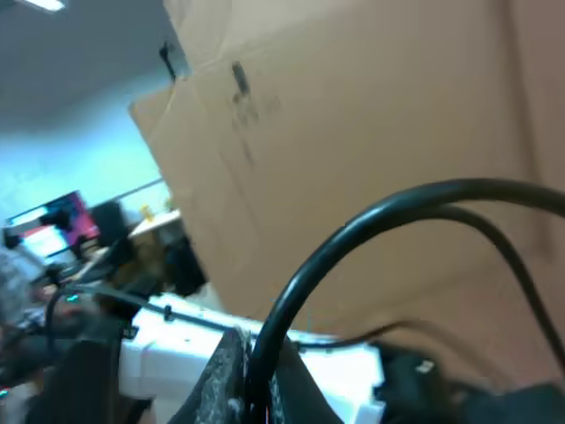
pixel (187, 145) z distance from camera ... 82.1 centimeters
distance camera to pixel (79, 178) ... 380.3 centimeters
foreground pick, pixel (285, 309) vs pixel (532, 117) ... pixel (285, 309)
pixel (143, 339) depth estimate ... 25.9 centimeters
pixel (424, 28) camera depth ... 73.7 centimeters
